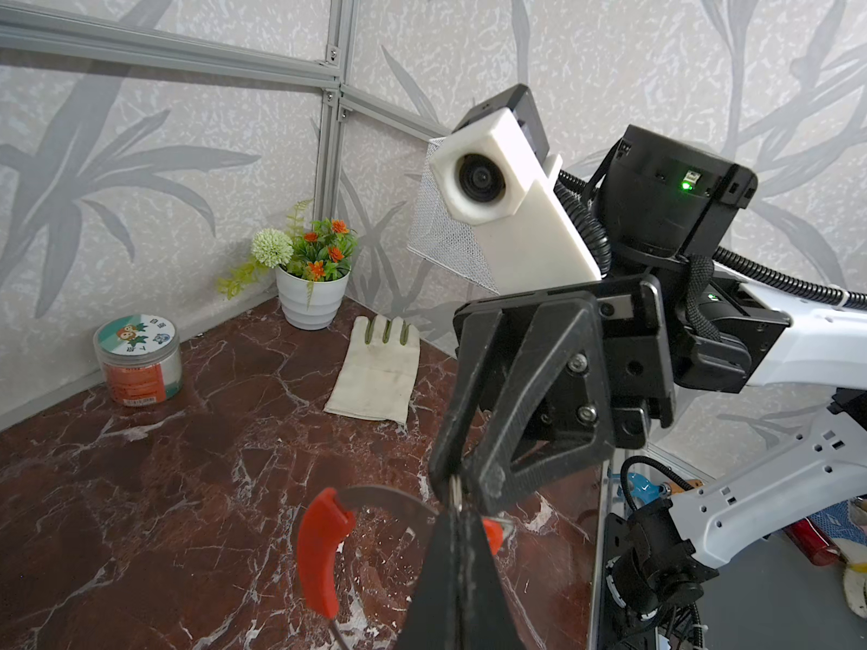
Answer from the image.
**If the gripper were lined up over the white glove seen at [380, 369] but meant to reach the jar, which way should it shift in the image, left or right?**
left

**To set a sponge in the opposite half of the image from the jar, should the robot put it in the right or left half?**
right

